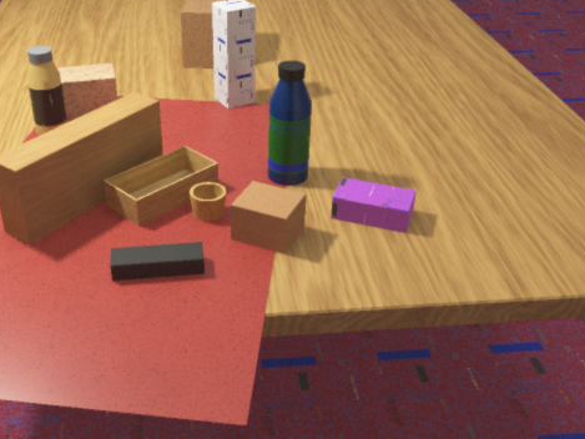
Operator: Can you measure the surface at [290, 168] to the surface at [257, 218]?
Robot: Roughly 131 mm.
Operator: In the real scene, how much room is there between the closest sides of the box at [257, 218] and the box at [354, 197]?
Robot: Roughly 36 mm.
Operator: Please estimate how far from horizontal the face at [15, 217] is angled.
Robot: Roughly 90°.
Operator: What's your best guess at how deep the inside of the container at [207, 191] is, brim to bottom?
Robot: Roughly 22 mm.
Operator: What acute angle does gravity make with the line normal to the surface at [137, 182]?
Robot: Roughly 89°.
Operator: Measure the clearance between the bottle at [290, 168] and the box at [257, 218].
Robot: Roughly 73 mm.
